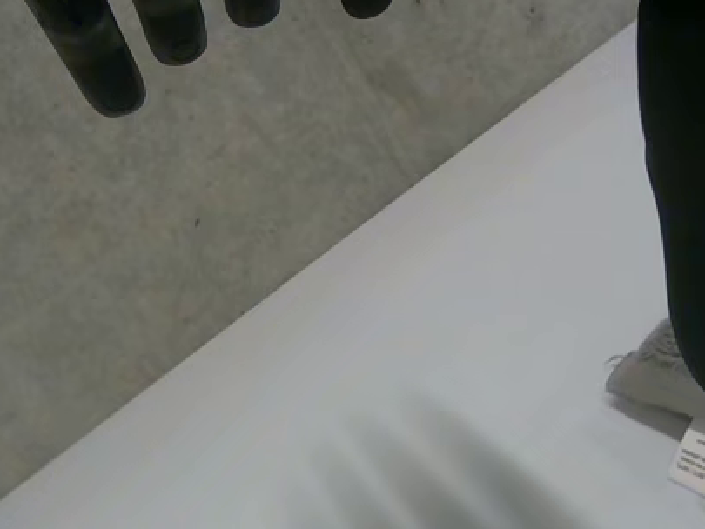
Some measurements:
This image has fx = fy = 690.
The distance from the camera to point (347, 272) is 599 millimeters.
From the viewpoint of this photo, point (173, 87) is 629 millimeters away.
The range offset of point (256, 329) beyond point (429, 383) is 247 millimeters.
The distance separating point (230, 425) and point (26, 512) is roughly 221 millimeters.
